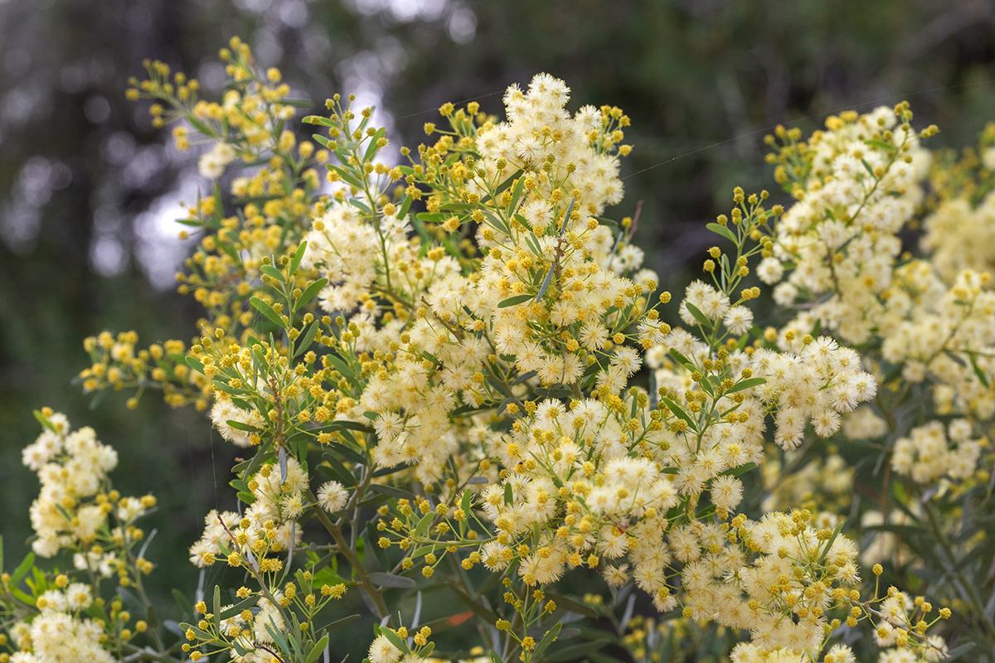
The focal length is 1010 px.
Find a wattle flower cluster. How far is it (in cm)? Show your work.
Location: (75, 490)
Endpoints: (50, 413), (99, 562)
Apparent size = sqrt((99 - 50)**2 + (562 - 413)**2) = 157 px
True size ~ 5.0 cm
Depth = focal length * true size / apparent size = 1010 * 5.0 / 157 = 32.2 cm
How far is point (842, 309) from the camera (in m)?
0.327
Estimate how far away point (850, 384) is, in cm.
25.8
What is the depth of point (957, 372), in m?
0.354
